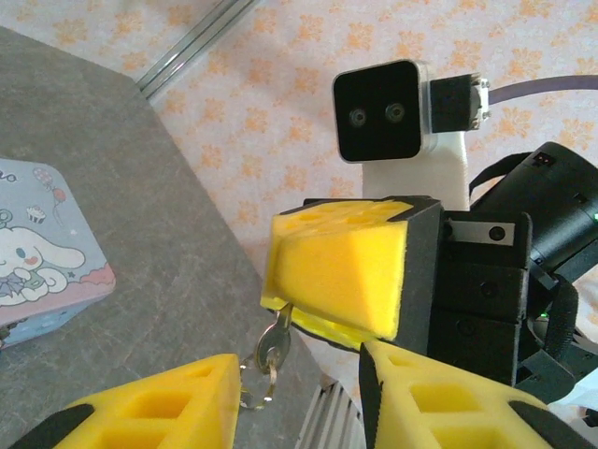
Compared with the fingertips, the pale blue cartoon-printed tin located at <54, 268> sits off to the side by 7 in to the left.
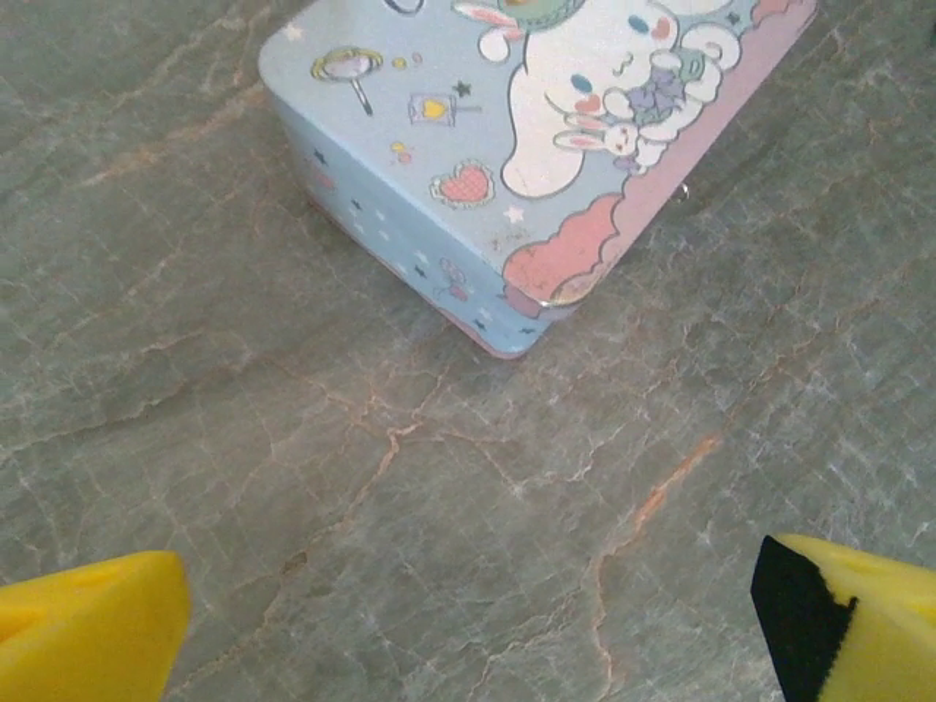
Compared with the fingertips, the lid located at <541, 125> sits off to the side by 1 in to the right.
